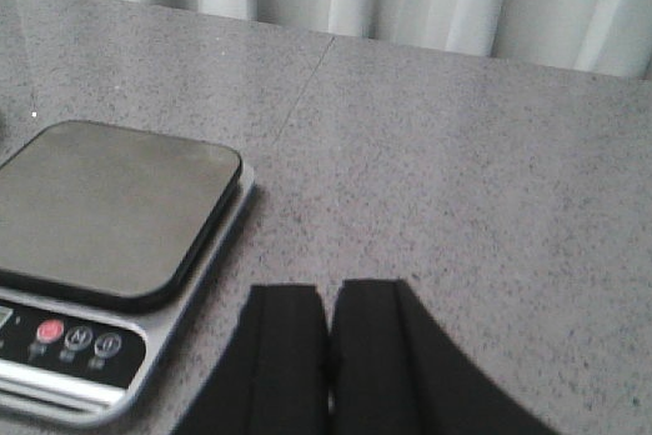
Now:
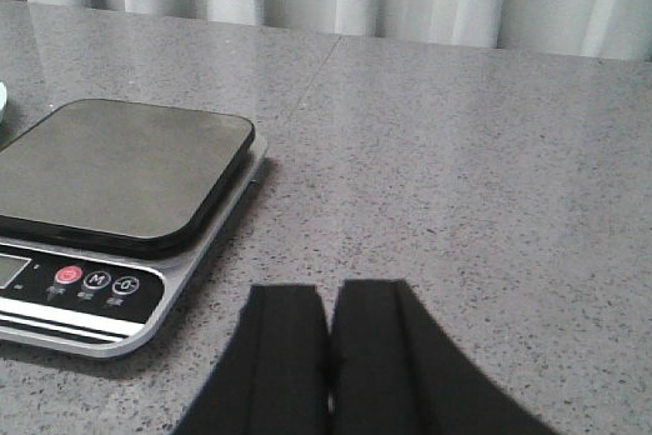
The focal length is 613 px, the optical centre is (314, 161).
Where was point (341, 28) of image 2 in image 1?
[335, 26]
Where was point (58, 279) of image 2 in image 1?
[39, 335]
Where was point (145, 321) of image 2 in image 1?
[127, 387]
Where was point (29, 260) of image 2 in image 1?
[10, 312]
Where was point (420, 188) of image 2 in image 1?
[406, 224]
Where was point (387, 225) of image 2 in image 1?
[372, 269]
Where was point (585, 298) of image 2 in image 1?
[562, 359]
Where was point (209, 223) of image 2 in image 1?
[193, 271]
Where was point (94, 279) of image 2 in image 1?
[76, 336]
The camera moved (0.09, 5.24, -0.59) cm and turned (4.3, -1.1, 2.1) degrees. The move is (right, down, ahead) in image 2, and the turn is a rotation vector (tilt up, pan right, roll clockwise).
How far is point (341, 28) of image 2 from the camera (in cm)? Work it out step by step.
Match in image 1: (335, 26)
Lens distortion: small
Corrected for the turn = (335, 26) rotated by (-4.3, 1.1, -2.1) degrees = (342, 73)
Shift in y = 73 - 28 = 45 px
Pixels from centre = 73 - 161 = -88 px
Depth = (focal length * move down - pixels from centre * move ahead) / shift = (613 * 5.24 - (-88) * (-0.59)) / 45 = (3212.12 - 51.92) / 45 = 3160.2 / 45 = 70.2 cm
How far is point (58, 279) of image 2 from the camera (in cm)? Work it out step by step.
Match in image 1: (39, 335)
Lens distortion: small
Corrected for the turn = (39, 335) rotated by (-4.3, 1.1, -2.1) degrees = (54, 394)
Shift in y = 394 - 279 = 115 px
Pixels from centre = 394 - 161 = 233 px
Depth = (focal length * move down - pixels from centre * move ahead) / shift = (613 * 5.24 - 233 * (-0.59)) / 115 = (3212.12 - (-137.47)) / 115 = 3349.59 / 115 = 29.1 cm
